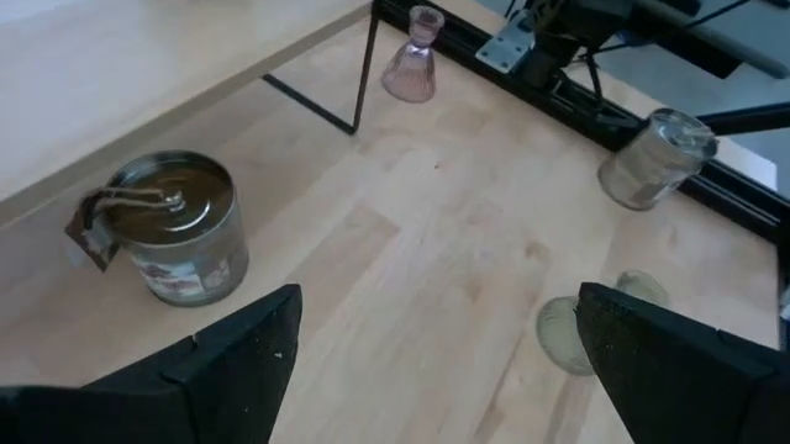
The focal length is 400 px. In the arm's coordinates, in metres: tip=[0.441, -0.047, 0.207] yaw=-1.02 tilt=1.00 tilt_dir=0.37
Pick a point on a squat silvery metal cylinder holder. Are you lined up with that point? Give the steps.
Squat silvery metal cylinder holder: pixel (182, 239)
Where the gripper would land if lowered vertically: (332, 427)
Error right in the image ≈ -0.109 m
Error up in the image ≈ 0.083 m
Image right, in the arm's axes = (cos(yaw), sin(yaw)) = (cos(-1.02), sin(-1.02)) = (0.523, -0.852)
Image up, in the arm's axes = (-sin(yaw), cos(yaw)) = (0.852, 0.523)
Move = error right · image right + error up · image up = -0.109 · (0.523, -0.852) + 0.083 · (0.852, 0.523) = (0.014, 0.136) m
New position = tip + move = (0.441, -0.047) + (0.014, 0.136) = (0.455, 0.089) m
Length of the move = √(0.014² + 0.136²) = 0.137 m
Lined up (within 0.02 m)? 0.137 ≥ 0.02, so no
